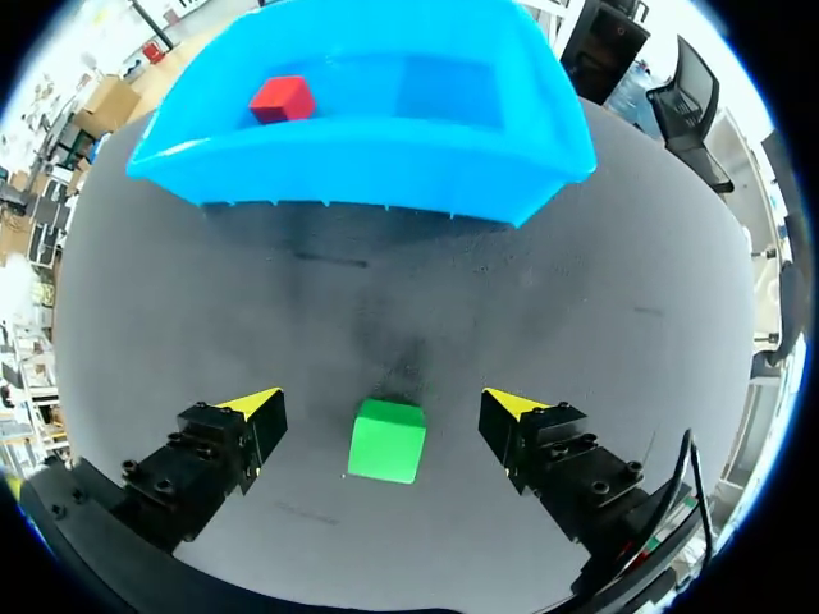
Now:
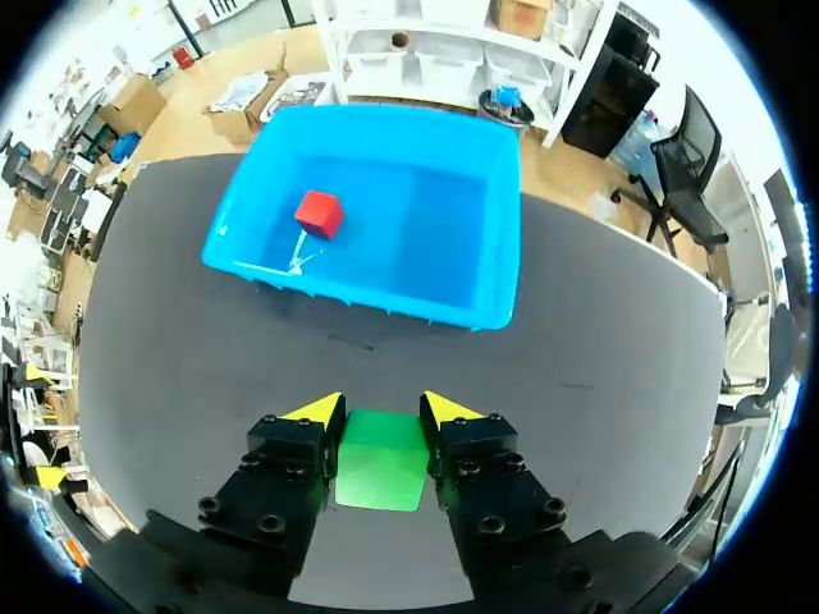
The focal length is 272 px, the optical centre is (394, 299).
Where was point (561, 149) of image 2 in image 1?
hidden
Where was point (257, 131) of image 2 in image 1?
hidden
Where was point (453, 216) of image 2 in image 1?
[459, 96]
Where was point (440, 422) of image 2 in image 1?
on the gripper
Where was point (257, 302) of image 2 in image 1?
[201, 230]
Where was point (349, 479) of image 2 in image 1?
moved
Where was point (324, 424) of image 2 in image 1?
on the gripper
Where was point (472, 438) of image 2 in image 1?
on the gripper
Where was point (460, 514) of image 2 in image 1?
on the gripper
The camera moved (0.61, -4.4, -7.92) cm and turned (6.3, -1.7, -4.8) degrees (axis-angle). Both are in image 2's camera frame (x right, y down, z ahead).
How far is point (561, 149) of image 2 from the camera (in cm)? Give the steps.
In image 1: hidden, so can't triangulate
Depth by eye ≈ 107.6 cm
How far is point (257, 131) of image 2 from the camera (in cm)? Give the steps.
In image 1: hidden, so can't triangulate
Depth by eye ≈ 110.3 cm
